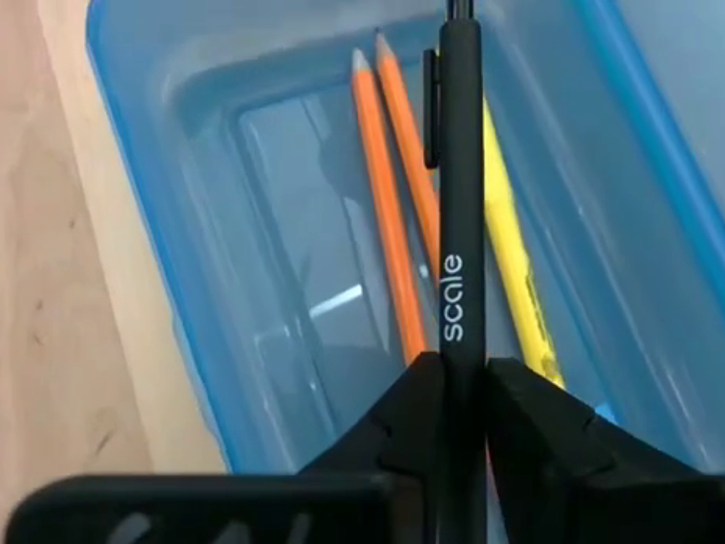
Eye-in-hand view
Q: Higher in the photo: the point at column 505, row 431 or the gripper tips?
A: the gripper tips
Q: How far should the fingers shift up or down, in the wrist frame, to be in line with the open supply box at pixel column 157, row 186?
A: 2.9 centimetres up
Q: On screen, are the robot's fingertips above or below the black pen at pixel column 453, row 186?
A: below
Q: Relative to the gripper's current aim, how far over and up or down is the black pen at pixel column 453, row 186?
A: 0.1 centimetres to the left / 3.7 centimetres up
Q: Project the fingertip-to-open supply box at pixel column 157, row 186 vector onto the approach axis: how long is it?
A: 6.1 centimetres
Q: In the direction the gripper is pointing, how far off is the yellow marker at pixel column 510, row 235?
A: 6.1 centimetres
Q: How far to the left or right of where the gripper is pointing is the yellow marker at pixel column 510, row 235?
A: 2.1 centimetres to the right
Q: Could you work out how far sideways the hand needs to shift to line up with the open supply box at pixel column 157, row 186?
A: 8.9 centimetres to the left
